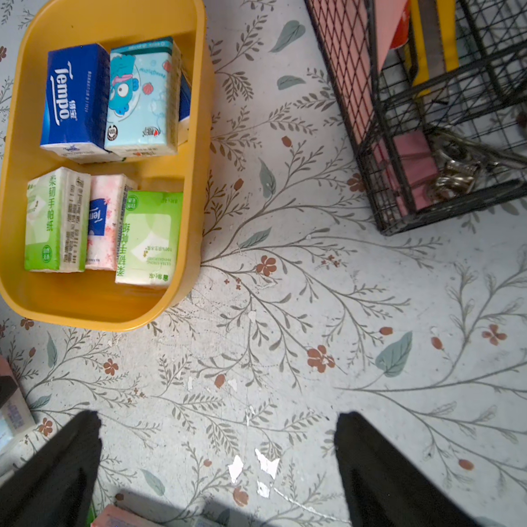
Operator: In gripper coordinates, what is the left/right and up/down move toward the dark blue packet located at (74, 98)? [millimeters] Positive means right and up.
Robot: (-116, 89)
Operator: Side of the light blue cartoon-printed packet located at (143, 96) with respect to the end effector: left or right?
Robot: left
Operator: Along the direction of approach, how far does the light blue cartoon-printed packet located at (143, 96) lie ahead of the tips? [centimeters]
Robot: 17.9
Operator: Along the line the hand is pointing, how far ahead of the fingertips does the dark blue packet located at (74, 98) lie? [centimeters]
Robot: 19.5
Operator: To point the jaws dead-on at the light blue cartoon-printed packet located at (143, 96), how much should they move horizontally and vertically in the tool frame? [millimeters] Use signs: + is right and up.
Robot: (-59, 90)
